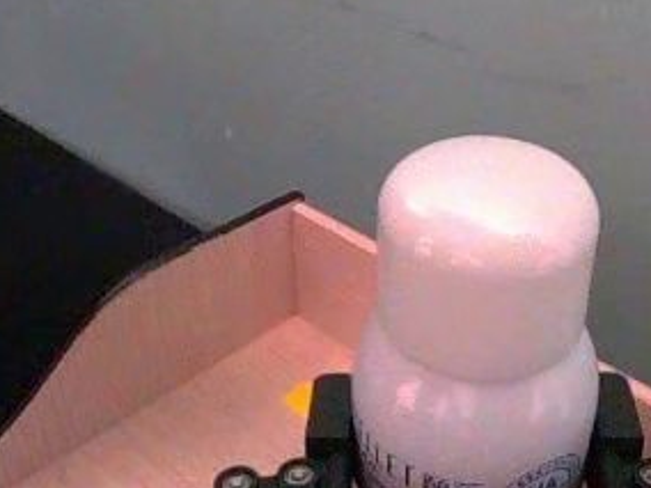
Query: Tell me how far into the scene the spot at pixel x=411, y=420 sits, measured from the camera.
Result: About 142 millimeters from the camera.
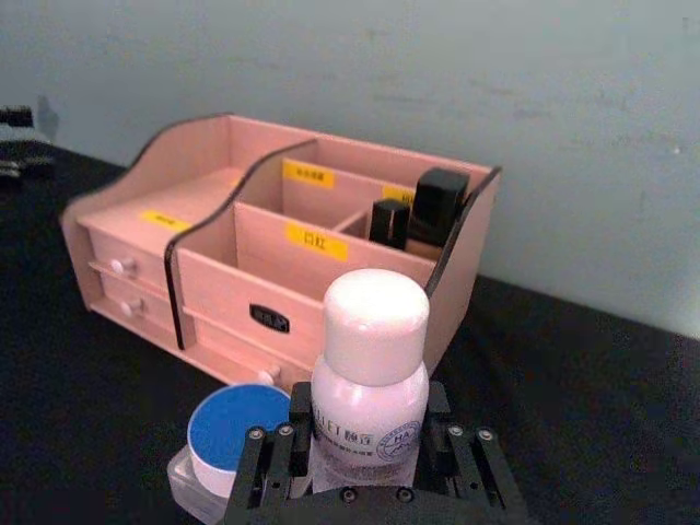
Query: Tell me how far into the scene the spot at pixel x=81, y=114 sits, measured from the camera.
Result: About 696 millimeters from the camera.
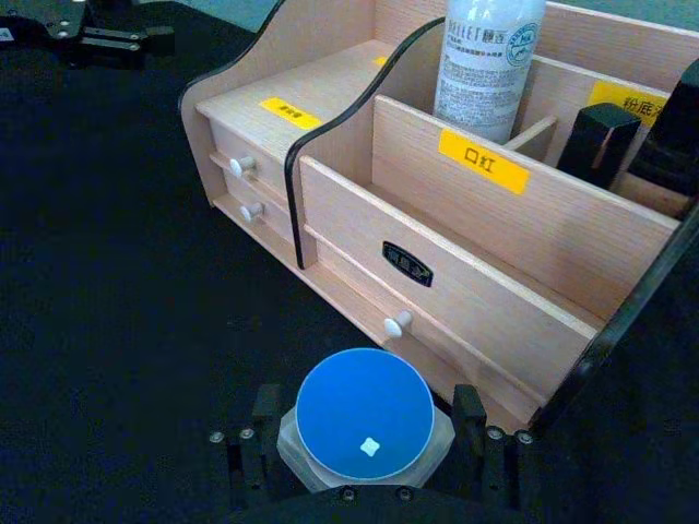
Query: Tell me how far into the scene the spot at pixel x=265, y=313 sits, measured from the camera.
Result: About 267 millimeters from the camera.
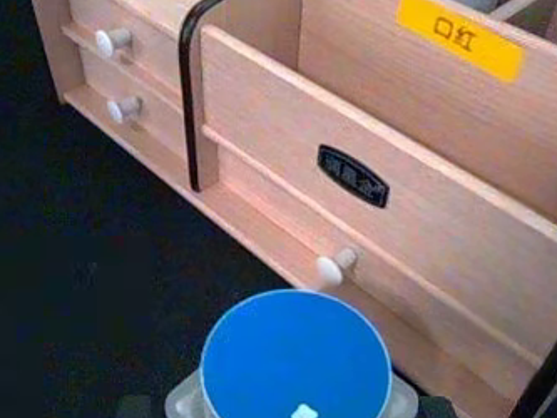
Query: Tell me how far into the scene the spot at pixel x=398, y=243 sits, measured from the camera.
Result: About 221 millimeters from the camera.
